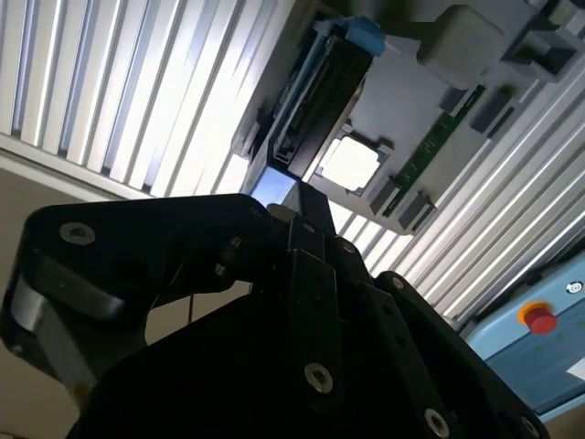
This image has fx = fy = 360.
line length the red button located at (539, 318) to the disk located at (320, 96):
14.7in
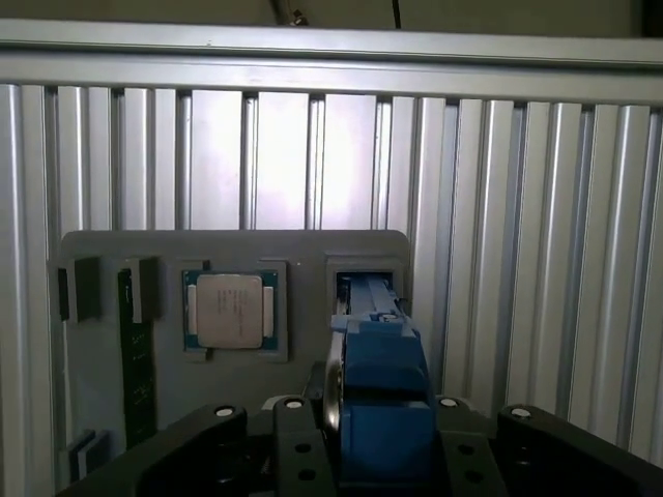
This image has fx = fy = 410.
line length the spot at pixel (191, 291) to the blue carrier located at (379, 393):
6.0in
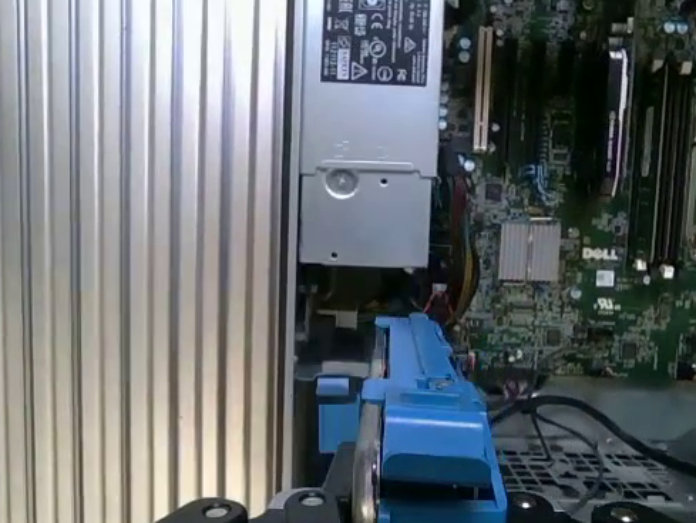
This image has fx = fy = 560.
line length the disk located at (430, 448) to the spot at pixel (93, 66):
17.5in
